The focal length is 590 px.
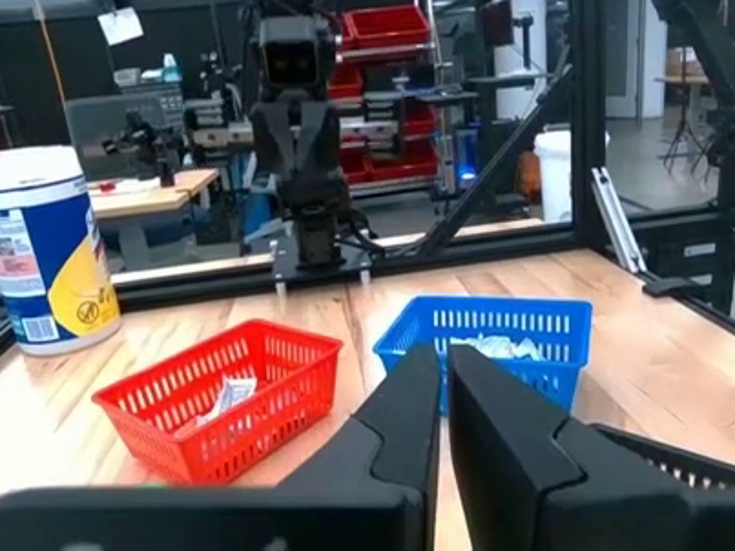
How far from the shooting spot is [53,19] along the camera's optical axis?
3.843 meters

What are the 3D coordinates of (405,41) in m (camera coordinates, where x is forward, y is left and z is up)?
(3.593, -0.238, 1.434)

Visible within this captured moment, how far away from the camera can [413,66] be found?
3624 millimetres

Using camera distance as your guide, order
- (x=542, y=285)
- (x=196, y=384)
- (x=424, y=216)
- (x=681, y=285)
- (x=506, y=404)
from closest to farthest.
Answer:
(x=506, y=404) → (x=196, y=384) → (x=681, y=285) → (x=542, y=285) → (x=424, y=216)

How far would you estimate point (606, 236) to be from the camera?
2.486ft

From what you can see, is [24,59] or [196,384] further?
[24,59]

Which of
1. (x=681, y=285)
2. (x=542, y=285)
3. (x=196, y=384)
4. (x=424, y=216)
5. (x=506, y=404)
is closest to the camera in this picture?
(x=506, y=404)

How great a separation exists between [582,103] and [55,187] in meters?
0.619

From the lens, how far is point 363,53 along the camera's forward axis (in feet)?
11.774

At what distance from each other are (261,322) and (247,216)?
207.6 cm

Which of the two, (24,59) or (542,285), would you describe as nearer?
(542,285)

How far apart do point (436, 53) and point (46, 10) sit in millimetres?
2538

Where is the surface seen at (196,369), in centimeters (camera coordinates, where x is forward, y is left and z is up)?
(47.0, 13.4, -7.4)

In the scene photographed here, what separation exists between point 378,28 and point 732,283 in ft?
10.662

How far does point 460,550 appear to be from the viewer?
1.028 feet

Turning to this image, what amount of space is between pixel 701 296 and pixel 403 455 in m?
0.637

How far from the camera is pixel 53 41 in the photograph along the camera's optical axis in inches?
151.74

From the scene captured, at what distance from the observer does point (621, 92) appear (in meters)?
4.111

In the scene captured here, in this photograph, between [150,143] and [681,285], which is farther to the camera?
[150,143]

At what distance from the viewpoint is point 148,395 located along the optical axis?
0.444 m

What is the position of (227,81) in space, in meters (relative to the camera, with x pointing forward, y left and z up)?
(3.791, 0.891, 1.239)

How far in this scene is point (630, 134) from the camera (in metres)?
4.199

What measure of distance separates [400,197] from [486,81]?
3.089 feet
